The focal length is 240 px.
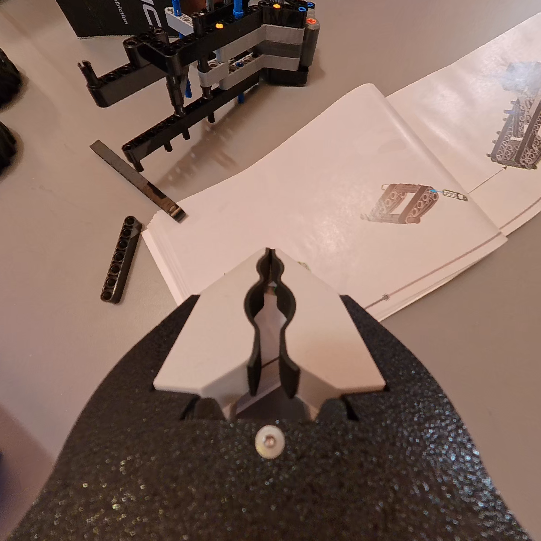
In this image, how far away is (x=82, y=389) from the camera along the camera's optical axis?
0.133 meters

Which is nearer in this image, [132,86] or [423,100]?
[132,86]

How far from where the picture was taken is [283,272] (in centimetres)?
11.1

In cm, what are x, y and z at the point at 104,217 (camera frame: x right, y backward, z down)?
(-11.1, -16.3, -3.5)

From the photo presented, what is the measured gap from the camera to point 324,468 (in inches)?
1.78

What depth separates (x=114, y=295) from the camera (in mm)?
141

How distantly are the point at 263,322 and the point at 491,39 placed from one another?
0.302m

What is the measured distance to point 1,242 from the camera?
0.157m

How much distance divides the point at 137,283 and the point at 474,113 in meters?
0.271

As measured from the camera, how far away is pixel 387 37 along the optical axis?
0.209 meters

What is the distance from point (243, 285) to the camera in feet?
0.336

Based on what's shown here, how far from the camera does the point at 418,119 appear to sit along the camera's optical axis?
18.3 centimetres

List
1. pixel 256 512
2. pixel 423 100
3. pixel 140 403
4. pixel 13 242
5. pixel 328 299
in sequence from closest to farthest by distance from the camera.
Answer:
pixel 256 512 → pixel 140 403 → pixel 328 299 → pixel 13 242 → pixel 423 100

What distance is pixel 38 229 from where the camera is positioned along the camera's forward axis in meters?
0.160

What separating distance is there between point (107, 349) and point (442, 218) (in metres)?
0.204

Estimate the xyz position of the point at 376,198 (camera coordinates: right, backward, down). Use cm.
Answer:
(6.5, -14.7, -4.3)

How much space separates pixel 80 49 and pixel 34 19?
58 mm

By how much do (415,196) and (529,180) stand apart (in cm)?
10.2

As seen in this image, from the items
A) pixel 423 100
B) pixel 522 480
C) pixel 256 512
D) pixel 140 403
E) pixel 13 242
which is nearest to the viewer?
pixel 256 512

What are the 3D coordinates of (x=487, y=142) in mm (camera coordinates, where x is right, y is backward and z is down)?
(158, -177, -92)

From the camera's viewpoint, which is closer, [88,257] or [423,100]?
[88,257]

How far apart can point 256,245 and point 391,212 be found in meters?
0.084
